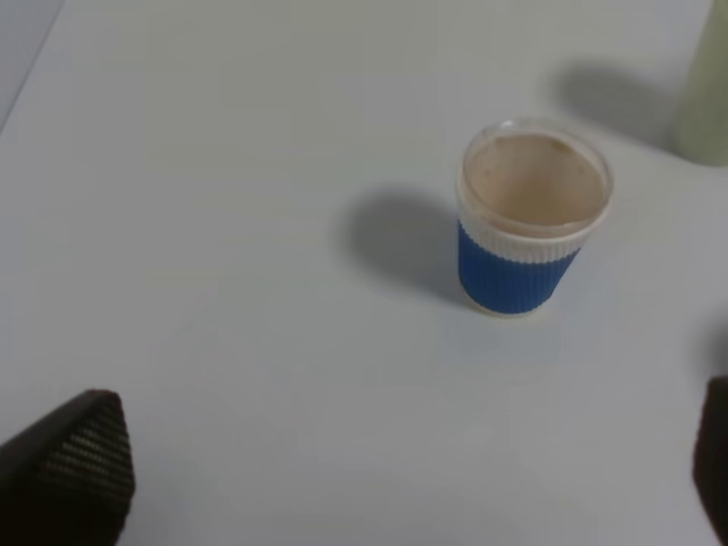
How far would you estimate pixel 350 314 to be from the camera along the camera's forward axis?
1.333 feet

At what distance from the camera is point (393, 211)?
0.457 metres

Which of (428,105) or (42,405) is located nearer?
(42,405)

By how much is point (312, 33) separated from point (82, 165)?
8.50 inches

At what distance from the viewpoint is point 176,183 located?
0.476 meters

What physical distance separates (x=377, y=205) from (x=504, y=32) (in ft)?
0.703

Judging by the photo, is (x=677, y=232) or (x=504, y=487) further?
(x=677, y=232)

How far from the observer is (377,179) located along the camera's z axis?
0.476 m

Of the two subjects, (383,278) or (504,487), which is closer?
(504,487)

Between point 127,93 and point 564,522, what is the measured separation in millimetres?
428

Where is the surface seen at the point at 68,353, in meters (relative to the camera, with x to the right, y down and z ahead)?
(-0.166, 0.048, 0.393)

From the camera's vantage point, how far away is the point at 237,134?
1.657 feet

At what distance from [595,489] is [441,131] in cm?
27.1

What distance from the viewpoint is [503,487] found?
0.339 meters

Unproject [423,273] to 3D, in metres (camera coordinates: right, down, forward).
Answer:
(0.037, 0.003, 0.424)

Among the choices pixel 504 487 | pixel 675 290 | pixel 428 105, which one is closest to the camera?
pixel 504 487

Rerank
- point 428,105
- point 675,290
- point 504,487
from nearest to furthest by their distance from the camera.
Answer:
1. point 504,487
2. point 675,290
3. point 428,105

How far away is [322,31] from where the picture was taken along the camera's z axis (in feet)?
1.894

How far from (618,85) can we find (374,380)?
311 mm

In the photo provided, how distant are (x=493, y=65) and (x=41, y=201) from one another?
0.346 m

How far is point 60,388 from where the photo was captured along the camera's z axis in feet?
1.243

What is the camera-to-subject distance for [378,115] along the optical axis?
51.5 centimetres

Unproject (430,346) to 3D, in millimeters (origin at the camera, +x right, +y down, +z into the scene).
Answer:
(38, 44, 391)
